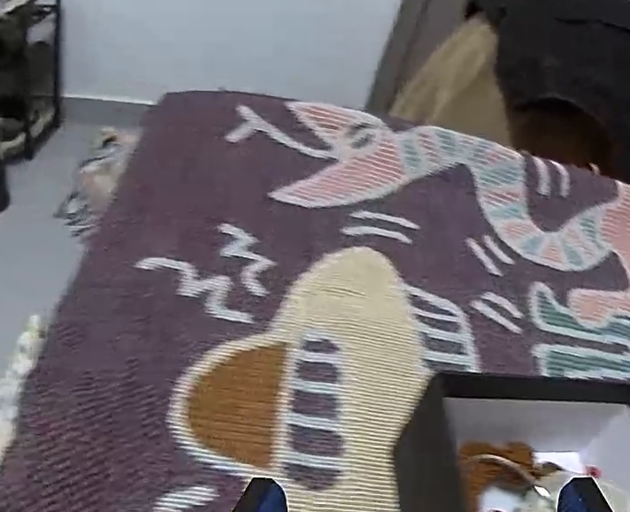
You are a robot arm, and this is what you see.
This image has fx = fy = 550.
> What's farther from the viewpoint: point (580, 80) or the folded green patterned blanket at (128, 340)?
Not in the image.
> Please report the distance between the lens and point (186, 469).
19.6 cm.
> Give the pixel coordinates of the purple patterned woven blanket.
(203, 296)
